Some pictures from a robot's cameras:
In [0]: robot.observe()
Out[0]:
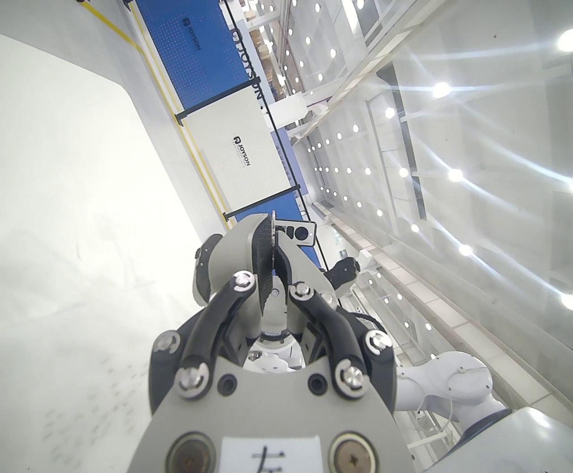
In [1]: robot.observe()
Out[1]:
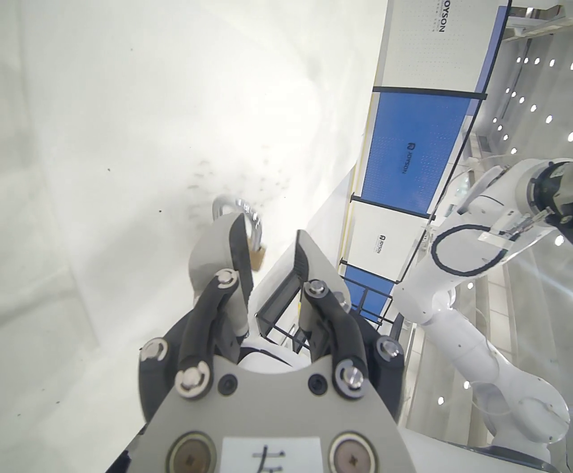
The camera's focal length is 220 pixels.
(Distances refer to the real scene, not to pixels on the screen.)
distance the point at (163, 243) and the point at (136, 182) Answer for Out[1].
0.04 metres
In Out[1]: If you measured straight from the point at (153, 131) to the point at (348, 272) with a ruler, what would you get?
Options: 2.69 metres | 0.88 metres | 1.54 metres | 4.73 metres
4.73 metres
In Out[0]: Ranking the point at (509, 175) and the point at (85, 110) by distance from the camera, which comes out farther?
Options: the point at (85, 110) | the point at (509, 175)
the point at (509, 175)
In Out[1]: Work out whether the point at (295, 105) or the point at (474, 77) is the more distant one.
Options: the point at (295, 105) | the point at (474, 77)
the point at (474, 77)
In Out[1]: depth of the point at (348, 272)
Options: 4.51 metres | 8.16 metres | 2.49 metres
4.51 metres
